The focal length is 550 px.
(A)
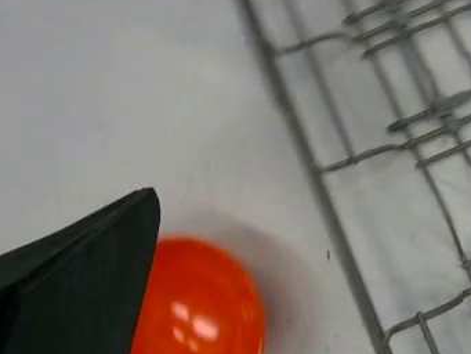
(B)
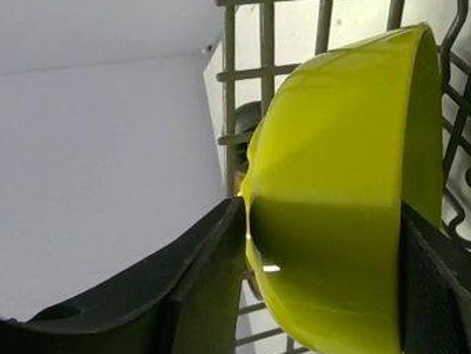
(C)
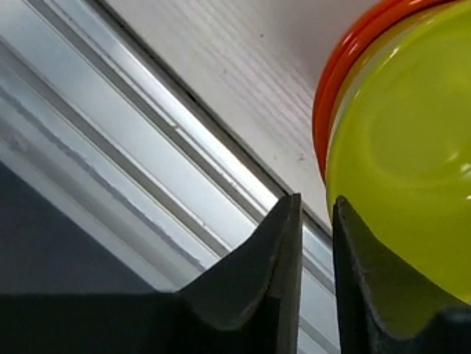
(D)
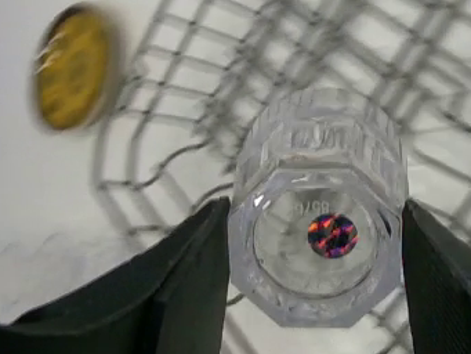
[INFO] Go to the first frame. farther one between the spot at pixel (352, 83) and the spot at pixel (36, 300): spot at pixel (352, 83)
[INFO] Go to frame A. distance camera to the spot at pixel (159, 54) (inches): 17.1
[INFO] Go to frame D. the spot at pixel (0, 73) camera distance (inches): 32.5
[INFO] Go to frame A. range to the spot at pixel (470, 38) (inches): 13.7
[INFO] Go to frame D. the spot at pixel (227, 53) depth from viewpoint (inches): 19.3
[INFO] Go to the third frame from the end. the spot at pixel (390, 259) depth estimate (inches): 4.6
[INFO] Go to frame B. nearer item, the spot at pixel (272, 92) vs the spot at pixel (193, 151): spot at pixel (272, 92)
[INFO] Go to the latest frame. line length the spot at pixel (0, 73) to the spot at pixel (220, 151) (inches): 18.8
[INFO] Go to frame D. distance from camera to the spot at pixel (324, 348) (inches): 16.1
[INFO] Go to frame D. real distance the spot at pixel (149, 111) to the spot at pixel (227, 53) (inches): 4.8
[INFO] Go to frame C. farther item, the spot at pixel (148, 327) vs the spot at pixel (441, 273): spot at pixel (441, 273)
